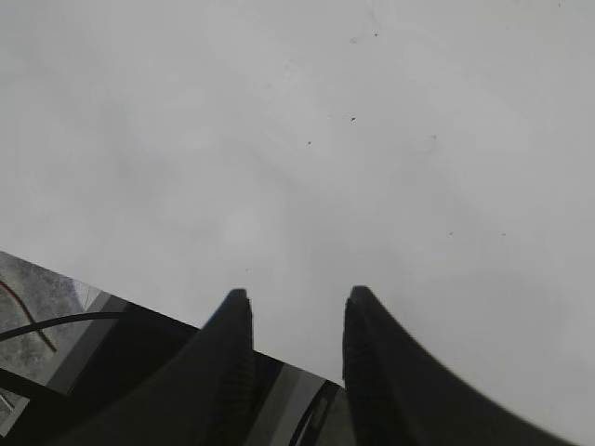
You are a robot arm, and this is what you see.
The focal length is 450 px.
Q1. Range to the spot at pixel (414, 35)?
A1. About 29.6 cm

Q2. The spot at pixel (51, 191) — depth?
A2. About 35.0 cm

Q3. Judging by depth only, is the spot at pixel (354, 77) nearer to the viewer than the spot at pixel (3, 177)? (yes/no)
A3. Yes

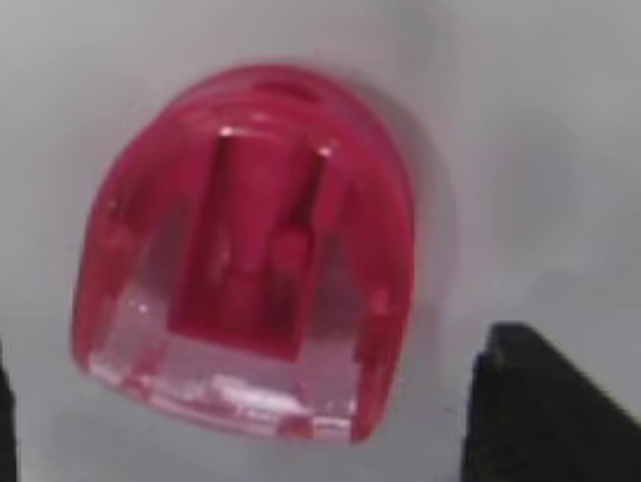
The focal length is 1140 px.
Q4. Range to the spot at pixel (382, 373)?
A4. About 12.9 cm

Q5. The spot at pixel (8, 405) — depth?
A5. About 11.5 cm

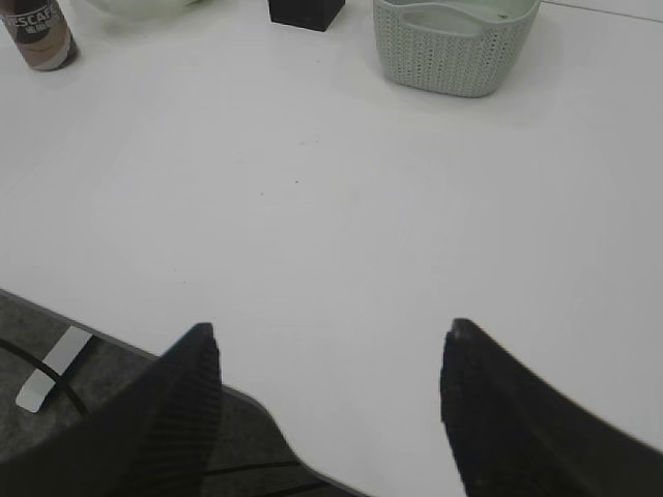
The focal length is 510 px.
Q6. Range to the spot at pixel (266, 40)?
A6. About 59.5 cm

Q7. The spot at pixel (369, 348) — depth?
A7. About 35.5 cm

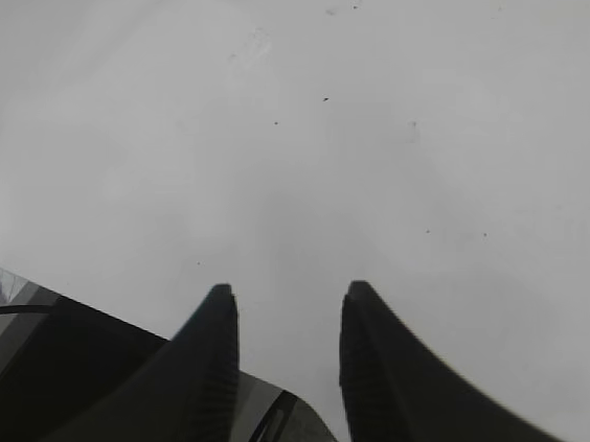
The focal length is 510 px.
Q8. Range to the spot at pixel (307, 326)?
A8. About 34.0 cm

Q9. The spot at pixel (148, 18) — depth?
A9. About 30.7 cm

